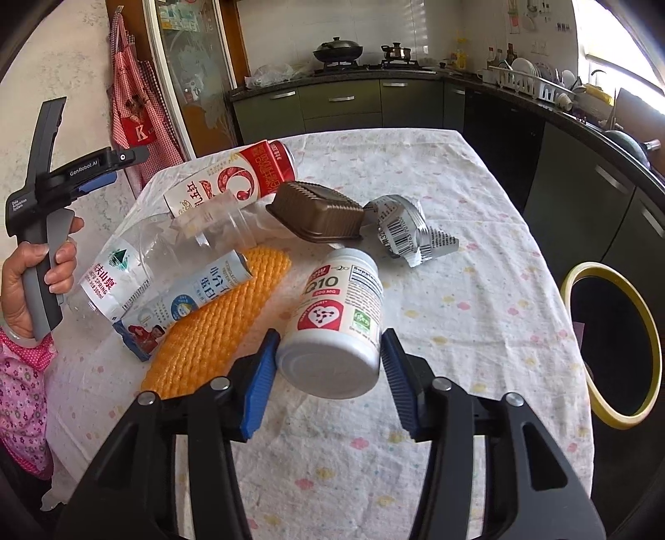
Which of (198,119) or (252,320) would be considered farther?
(198,119)

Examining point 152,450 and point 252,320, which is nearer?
point 152,450

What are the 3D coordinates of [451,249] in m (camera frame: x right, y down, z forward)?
(0.097, -0.018, 0.186)

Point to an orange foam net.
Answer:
(220,327)

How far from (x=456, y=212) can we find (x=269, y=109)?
4.776ft

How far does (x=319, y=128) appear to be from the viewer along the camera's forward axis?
4.466 feet

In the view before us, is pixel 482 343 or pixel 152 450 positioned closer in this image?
pixel 152 450

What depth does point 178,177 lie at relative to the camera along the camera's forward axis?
0.403 metres

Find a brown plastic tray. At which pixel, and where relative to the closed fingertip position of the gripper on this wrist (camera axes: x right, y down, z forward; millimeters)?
(320, 212), offset (-8, -78, 44)

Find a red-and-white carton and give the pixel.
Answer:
[233, 178]

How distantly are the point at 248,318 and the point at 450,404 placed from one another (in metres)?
0.132

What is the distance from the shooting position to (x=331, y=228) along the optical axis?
0.603ft

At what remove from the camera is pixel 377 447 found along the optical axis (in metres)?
0.110

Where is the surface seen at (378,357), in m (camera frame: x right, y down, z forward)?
(0.021, 0.036, 0.101)

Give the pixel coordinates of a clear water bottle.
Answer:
(137, 266)

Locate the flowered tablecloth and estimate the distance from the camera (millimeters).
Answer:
[477,290], 168 millimeters

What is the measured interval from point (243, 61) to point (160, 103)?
3.616 feet

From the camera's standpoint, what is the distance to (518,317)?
0.145 m

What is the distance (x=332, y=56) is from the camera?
1.163 m

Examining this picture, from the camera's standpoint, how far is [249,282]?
0.168 meters

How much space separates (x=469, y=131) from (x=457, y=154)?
1.034m

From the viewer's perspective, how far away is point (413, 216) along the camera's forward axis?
0.182m

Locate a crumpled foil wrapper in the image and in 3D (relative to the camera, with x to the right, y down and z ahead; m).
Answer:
[403, 232], at (0.054, -0.029, 0.181)
